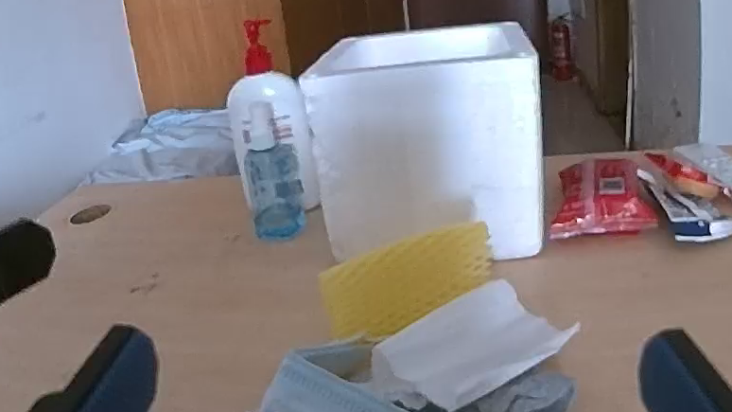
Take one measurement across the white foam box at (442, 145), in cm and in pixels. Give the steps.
Physical size ≈ 16.6 cm
Edges: (313, 155), (540, 138)
Apparent size = √((540 − 313)² + (155 − 138)²) = 228 px
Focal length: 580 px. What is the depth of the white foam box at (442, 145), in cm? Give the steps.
Depth = focal length × physical size ÷ apparent size = 580 × 16.6 ÷ 228 = 42.2 cm
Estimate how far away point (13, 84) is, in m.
1.289
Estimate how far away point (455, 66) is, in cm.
39.2
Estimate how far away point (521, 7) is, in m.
3.949
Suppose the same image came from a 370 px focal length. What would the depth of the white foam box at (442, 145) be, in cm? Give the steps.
Depth = focal length × physical size ÷ apparent size = 370 × 16.6 ÷ 228 = 26.9 cm
